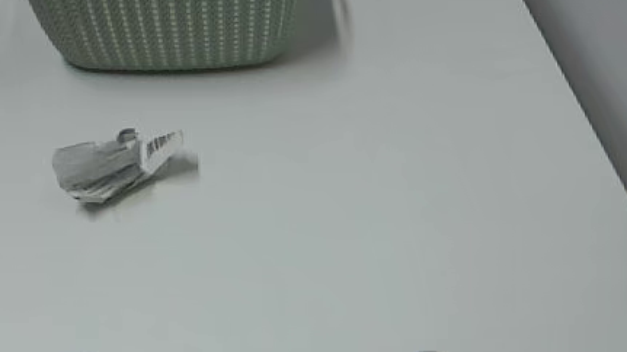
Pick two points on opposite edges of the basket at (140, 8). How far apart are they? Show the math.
Real size ≈ 16.7 cm
Opposite edges: (32, 7), (296, 7)
Apparent size = 296 − 32 = 264 px
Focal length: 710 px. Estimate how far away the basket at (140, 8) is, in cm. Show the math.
Depth = focal length × real size ÷ apparent size = 710 × 16.7 ÷ 264 = 44.9 cm
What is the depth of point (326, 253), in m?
0.406
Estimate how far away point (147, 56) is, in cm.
48.4
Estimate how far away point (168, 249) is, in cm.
40.9
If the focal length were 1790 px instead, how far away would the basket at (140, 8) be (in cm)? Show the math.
Depth = focal length × real size ÷ apparent size = 1790 × 16.7 ÷ 264 = 113.2 cm
